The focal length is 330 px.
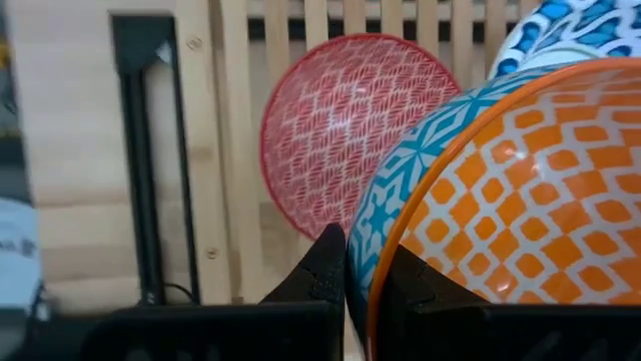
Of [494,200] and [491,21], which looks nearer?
[494,200]

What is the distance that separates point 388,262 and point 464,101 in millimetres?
49

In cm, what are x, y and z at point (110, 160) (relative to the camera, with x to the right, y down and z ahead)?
(-24.2, -2.6, 36.6)

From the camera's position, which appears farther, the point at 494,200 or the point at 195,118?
the point at 195,118

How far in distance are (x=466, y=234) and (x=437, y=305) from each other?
7.8 cm

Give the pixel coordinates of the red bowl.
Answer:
[353, 124]

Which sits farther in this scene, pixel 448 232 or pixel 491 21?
pixel 491 21

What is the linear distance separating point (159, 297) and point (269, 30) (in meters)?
0.318

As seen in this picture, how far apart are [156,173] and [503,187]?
367mm

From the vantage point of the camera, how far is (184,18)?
0.214 meters

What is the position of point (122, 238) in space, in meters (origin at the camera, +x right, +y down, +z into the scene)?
(-0.233, 0.063, 0.373)

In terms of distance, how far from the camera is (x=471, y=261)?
0.127 meters

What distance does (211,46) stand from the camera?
0.221 meters

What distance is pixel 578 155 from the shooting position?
119mm

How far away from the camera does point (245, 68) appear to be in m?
0.224

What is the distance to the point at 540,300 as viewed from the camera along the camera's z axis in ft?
0.419

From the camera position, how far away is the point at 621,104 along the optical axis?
0.104 m

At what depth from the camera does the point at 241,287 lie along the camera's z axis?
231 millimetres
